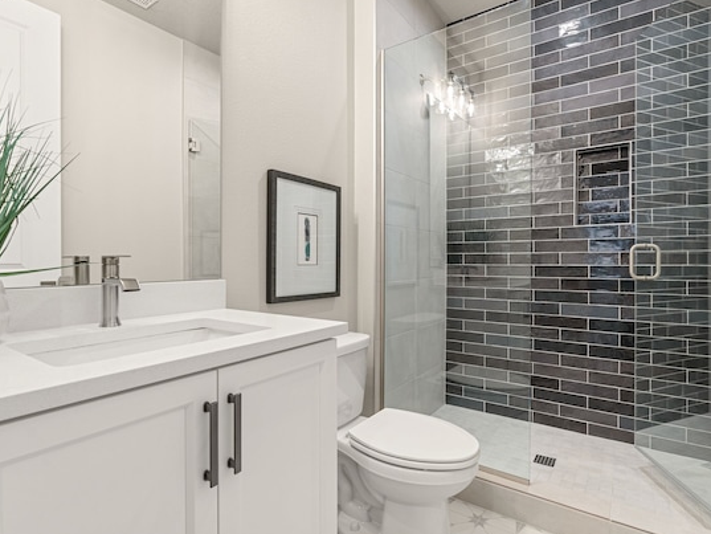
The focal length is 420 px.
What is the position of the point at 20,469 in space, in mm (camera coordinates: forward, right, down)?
(565, -432, 262)

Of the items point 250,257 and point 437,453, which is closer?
point 437,453

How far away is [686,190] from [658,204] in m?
0.14

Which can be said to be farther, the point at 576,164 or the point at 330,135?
the point at 576,164

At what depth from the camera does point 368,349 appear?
2.15 metres

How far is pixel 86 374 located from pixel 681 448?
227 cm

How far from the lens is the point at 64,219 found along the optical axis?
1.10m

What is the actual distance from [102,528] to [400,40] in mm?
2481

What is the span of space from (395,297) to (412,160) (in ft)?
2.44

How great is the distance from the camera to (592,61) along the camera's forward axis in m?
2.37

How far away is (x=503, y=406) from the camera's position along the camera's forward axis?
2.13 metres

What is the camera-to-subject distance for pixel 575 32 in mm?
2423

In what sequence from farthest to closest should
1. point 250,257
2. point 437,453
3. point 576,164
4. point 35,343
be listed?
point 576,164 > point 250,257 > point 437,453 > point 35,343

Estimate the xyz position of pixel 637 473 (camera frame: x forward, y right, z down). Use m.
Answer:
(1.89, 1.33, 0.97)

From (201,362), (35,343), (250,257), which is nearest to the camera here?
(201,362)

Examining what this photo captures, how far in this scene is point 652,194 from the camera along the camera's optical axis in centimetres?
192

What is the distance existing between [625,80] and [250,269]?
230 centimetres

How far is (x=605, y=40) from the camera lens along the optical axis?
7.65 ft

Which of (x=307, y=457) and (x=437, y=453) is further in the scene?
(x=437, y=453)

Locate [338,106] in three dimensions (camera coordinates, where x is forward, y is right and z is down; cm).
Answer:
(206, -8, -79)

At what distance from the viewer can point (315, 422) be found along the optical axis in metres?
1.02

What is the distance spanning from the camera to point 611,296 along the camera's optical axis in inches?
91.4

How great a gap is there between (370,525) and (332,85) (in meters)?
1.92
